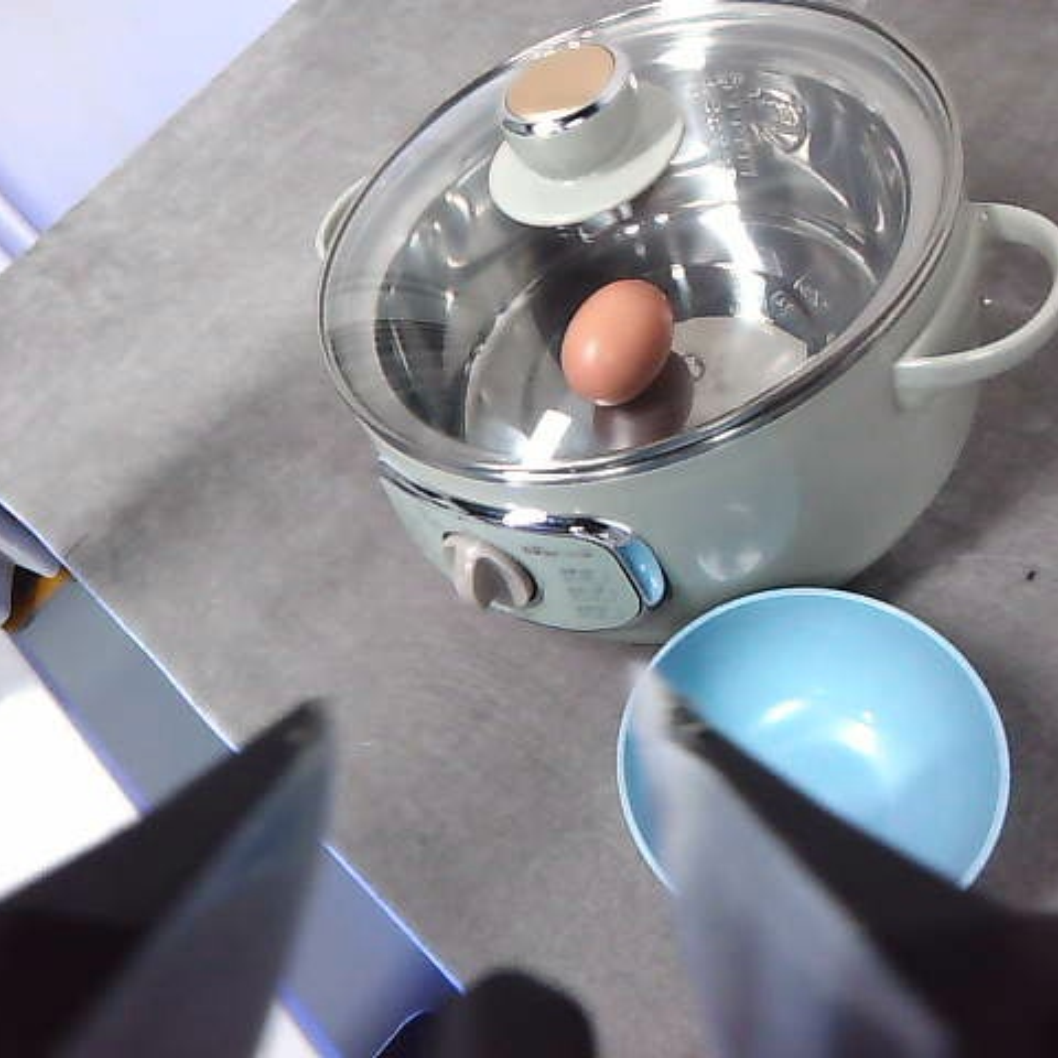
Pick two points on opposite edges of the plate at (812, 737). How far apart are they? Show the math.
Real size: about 12.0 cm
Edge pixels: (620, 735), (1004, 738)
Size in the image = sqrt((1004 - 620)^2 + (738 - 735)^2) = 384 px
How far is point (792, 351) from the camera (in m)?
0.45
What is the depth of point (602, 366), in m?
0.40
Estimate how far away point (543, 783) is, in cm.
40.5
